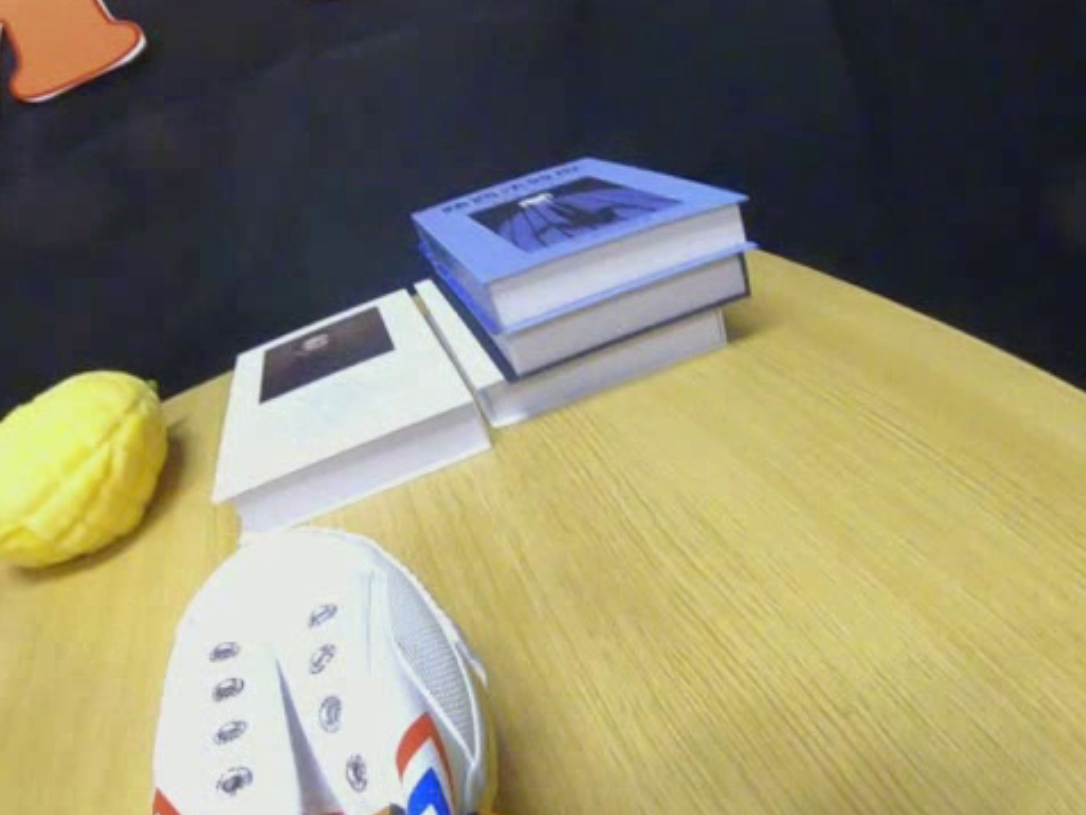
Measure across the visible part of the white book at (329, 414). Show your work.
True size ≈ 16.2 cm
Edges: (217, 459), (452, 365)
Apparent size = √((452 − 217)² + (459 − 365)²) = 253 px
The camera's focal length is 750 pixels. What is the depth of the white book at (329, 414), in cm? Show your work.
Distance from the camera = focal length × true size ÷ apparent size = 750 × 16.2 ÷ 253 = 48.0 cm
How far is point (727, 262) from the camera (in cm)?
37.3
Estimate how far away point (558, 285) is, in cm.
36.7
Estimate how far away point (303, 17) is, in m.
0.586
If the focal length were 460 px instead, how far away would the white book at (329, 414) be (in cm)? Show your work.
Distance from the camera = focal length × true size ÷ apparent size = 460 × 16.2 ÷ 253 = 29.5 cm
